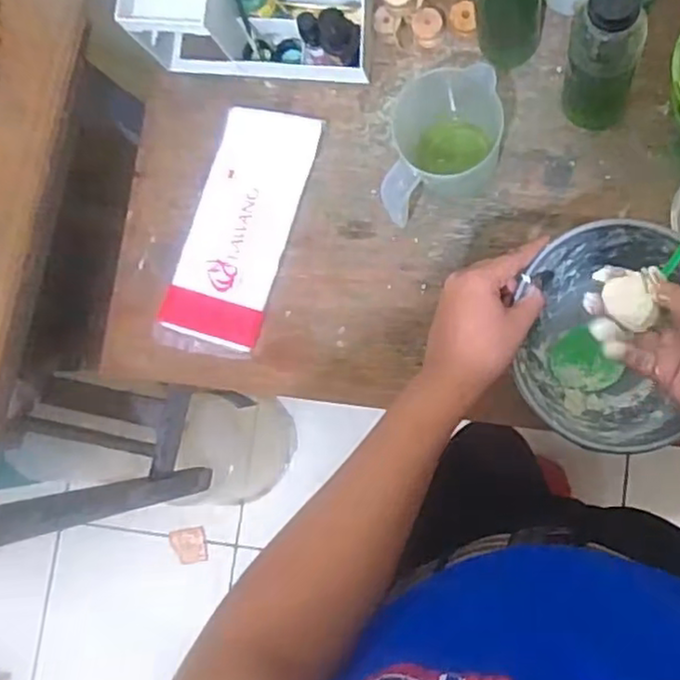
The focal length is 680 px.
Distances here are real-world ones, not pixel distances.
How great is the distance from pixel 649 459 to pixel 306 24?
3.296 ft

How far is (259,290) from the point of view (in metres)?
0.743

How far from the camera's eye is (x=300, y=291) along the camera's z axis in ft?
2.413

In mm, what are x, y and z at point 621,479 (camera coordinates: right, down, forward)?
(564, 277, 1259)

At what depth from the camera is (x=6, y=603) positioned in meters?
1.570

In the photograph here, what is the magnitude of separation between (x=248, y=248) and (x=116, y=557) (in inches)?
46.91

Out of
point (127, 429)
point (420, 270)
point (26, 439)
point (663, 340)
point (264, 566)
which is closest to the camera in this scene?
point (264, 566)

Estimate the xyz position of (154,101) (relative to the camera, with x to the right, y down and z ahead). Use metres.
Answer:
(-0.190, -0.260, 0.795)

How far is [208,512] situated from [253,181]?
3.419 feet

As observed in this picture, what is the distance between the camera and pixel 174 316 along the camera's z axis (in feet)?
2.495

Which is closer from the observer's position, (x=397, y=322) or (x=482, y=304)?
(x=482, y=304)

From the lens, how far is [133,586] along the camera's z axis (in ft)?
5.614

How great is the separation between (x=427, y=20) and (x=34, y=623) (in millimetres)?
1466

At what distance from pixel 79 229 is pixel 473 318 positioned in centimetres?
86.7

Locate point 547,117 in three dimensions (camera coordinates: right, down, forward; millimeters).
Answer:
(224, -237, 689)

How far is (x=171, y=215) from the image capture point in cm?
77.9

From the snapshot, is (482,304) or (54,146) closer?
(482,304)

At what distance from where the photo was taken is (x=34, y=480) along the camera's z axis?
1375mm

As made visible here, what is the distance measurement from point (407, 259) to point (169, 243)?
0.859ft

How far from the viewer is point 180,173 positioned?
78.1 centimetres

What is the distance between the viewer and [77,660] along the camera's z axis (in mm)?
1626

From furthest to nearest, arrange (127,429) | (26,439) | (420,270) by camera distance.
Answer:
(26,439) > (127,429) > (420,270)

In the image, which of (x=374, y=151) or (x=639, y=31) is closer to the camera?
(x=639, y=31)
